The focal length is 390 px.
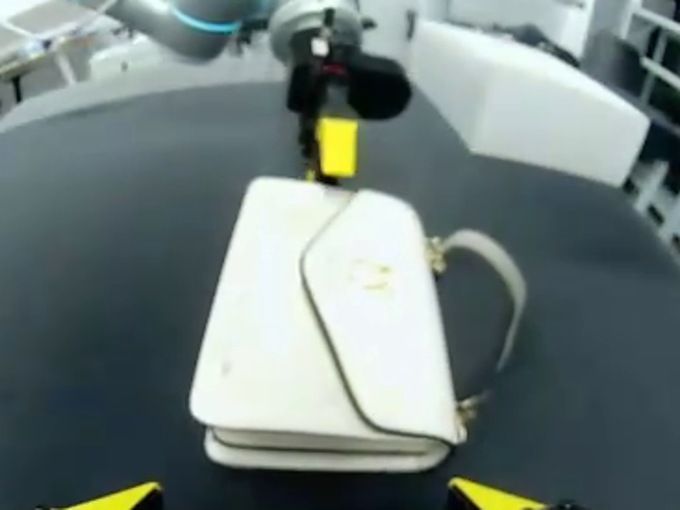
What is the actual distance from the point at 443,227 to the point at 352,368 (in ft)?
0.771

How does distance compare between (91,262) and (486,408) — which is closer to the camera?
(486,408)

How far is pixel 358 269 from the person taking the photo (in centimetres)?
23.7

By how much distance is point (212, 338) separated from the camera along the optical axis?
0.620 ft

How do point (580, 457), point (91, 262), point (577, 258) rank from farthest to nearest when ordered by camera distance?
point (577, 258) → point (91, 262) → point (580, 457)

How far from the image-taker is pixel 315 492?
7.39 inches

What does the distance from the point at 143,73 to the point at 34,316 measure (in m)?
0.758

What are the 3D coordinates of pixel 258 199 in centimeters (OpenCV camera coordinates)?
(-5.8, -4.1, 28.0)

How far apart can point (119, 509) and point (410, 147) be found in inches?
20.08

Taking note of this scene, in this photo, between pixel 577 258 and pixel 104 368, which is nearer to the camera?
pixel 104 368

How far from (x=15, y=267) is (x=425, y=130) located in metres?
0.552

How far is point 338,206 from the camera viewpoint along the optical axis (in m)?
0.286

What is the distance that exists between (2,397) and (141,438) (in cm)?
12.9

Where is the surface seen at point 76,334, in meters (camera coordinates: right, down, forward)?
(-0.199, 0.051, 0.248)

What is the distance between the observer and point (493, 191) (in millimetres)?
456

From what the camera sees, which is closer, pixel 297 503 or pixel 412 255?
pixel 297 503

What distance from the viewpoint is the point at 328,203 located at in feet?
0.942

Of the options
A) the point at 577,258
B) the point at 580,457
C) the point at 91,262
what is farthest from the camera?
the point at 577,258

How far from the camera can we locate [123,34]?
198.5 centimetres

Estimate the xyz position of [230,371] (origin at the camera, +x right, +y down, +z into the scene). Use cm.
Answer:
(-5.2, 5.4, 17.6)

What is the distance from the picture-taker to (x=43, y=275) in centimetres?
29.1

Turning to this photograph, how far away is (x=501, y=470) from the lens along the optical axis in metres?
0.206

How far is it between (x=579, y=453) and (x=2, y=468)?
1.319 feet
